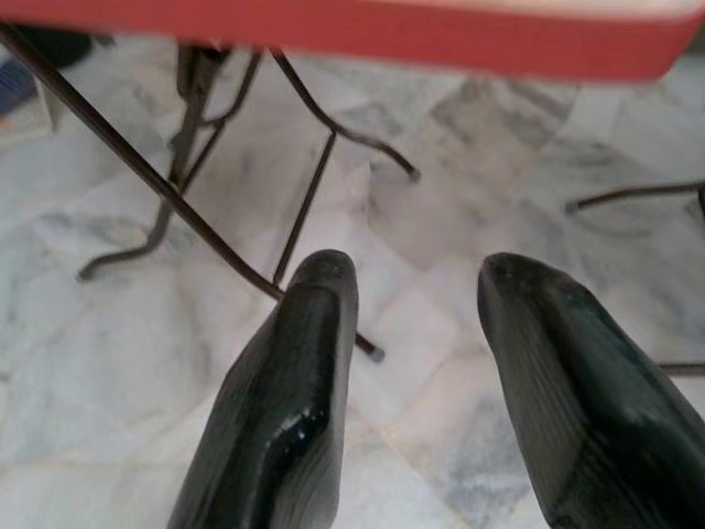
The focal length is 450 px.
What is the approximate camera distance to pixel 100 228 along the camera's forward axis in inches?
39.81

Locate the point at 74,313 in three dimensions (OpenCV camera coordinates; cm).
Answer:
(-56.3, 10.7, 90.2)

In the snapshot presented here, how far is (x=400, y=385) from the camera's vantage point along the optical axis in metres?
0.826

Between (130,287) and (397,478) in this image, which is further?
(130,287)

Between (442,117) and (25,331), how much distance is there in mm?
1101

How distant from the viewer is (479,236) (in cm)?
99.7

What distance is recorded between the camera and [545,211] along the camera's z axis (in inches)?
40.79

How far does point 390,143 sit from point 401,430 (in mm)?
720

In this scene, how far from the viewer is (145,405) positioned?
81.3 cm

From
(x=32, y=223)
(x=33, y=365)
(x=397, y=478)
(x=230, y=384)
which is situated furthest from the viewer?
(x=32, y=223)

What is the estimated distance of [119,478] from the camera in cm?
75.2

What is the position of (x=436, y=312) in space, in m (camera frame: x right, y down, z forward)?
(0.168, 0.105, 0.902)

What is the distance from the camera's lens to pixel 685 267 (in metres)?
0.941

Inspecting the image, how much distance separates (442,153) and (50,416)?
1.019 m

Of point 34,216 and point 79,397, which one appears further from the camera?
point 34,216

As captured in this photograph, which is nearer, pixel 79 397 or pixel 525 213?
pixel 79 397

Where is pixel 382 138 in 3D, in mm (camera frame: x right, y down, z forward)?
(79, -324, 1190)

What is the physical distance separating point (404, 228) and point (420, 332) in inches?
9.82

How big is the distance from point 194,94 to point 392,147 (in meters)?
0.694

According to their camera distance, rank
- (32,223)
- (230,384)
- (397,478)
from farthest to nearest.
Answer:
(32,223) > (397,478) > (230,384)

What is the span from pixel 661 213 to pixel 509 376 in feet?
3.850

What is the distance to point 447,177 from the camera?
3.619ft

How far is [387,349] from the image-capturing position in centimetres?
86.4
